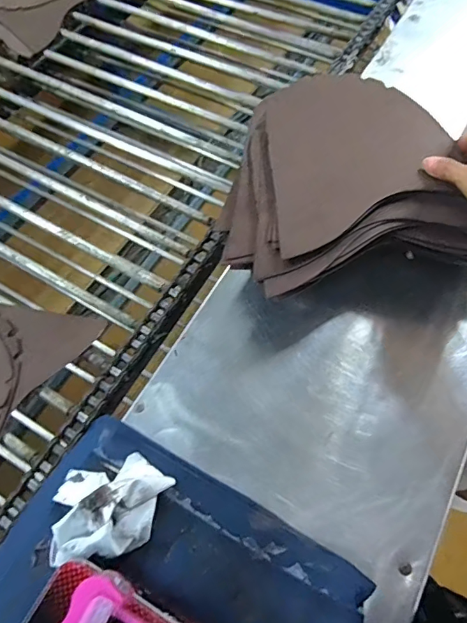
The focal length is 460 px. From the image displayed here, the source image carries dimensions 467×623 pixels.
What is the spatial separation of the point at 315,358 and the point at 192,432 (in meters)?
0.149

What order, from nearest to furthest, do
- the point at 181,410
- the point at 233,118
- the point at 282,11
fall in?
1. the point at 181,410
2. the point at 233,118
3. the point at 282,11

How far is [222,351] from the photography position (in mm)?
499

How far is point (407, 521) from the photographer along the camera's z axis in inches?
16.59

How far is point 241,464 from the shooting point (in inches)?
17.45

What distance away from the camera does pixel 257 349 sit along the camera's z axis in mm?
500

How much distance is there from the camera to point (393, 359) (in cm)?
50.2

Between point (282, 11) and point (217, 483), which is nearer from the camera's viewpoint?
point (217, 483)

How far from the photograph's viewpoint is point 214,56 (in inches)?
29.98

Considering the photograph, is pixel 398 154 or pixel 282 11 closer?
pixel 398 154

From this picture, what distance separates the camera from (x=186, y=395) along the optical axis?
47.6 cm

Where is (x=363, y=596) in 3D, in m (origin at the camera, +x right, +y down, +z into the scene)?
(0.103, 0.225, 0.381)

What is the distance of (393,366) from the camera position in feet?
1.617

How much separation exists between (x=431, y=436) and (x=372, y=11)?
2.429ft

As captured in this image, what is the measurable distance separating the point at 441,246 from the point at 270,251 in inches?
6.77

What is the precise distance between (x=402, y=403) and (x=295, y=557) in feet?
0.582

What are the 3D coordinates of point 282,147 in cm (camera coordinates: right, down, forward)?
(5.3, -17.8, 50.0)

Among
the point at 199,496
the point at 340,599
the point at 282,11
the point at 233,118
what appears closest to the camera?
the point at 340,599

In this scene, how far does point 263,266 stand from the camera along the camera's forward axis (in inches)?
17.89

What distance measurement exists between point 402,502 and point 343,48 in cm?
68.6

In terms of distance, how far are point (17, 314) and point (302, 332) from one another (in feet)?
1.062

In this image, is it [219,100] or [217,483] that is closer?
[217,483]

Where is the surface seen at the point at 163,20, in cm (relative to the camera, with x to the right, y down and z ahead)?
(-12.5, -52.3, 81.0)
